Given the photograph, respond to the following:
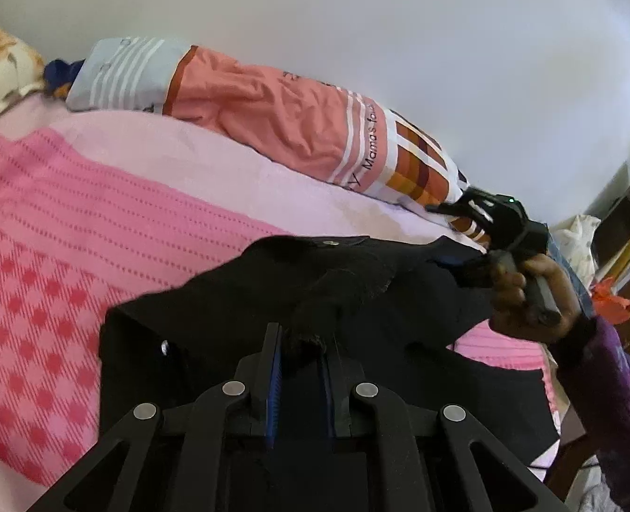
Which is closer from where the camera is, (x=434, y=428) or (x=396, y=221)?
(x=434, y=428)

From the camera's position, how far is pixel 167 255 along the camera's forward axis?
0.21 meters

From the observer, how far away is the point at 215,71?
0.33m

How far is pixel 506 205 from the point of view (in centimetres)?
27.9

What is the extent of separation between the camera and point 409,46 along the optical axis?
0.42m

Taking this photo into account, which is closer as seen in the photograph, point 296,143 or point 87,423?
point 87,423

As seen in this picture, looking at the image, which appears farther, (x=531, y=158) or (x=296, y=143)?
(x=531, y=158)

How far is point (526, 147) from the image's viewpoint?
2.059 feet

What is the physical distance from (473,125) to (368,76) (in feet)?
0.99

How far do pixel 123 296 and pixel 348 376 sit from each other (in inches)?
6.84

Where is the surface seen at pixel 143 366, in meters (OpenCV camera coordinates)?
(-0.099, 0.065, 0.138)

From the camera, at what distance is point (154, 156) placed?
10.76 inches

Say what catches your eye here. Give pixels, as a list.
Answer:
- pink checked bedspread (38, 240)
- black pants (249, 306)

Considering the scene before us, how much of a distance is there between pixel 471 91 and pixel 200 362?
699mm

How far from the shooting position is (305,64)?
43.8 centimetres

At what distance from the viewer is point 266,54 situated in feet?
1.35

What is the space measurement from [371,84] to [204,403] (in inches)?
22.71

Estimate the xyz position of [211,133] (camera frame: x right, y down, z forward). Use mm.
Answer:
(-135, -164, 340)
